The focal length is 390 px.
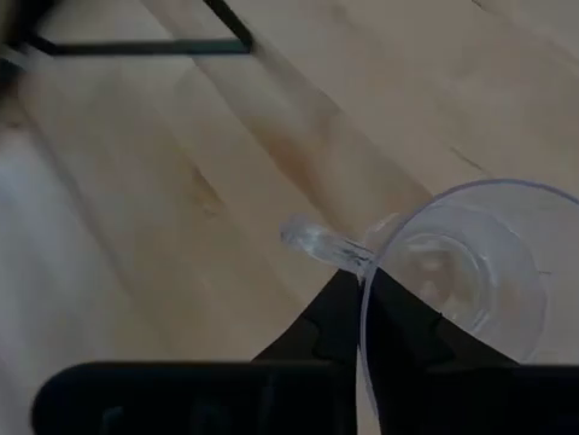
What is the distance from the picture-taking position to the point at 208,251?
0.251 m

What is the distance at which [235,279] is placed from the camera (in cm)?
23.9

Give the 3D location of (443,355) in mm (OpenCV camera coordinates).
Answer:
(24, 21, 58)

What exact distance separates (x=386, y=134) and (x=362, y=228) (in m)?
0.055

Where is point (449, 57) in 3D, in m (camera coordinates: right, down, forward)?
(0.088, -0.088, 0.208)

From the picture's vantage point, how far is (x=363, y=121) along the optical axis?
0.222m

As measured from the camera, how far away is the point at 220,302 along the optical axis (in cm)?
24.1

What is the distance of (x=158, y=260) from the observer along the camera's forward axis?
0.266m

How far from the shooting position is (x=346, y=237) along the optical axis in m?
0.214

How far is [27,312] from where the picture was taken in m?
0.307

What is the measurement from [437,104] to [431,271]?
0.091m

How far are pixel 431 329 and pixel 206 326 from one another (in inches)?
7.71

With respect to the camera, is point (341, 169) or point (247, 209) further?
point (247, 209)

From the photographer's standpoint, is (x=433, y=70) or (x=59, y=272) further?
(x=59, y=272)

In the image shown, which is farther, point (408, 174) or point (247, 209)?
point (247, 209)

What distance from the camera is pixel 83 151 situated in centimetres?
31.3

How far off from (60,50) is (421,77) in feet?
0.990
